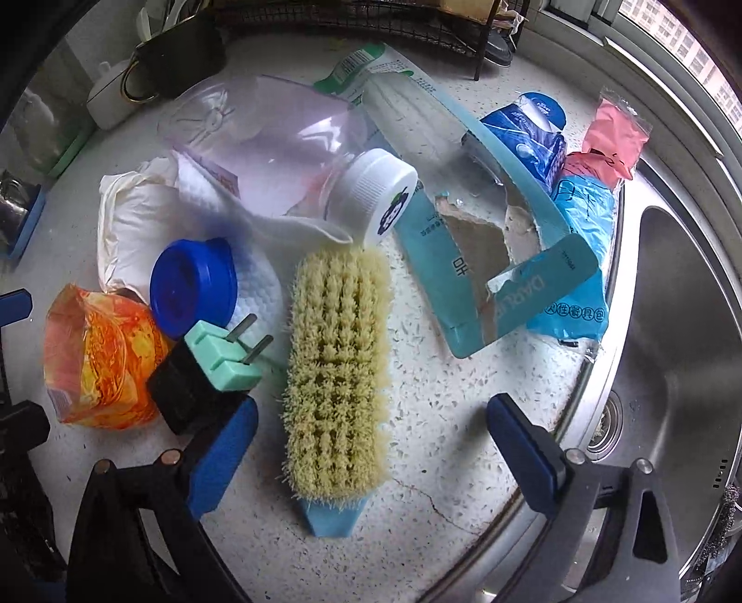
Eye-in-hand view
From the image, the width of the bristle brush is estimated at 3.5 cm.
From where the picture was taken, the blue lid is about 9.6 cm away.
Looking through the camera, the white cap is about 9.1 cm away.
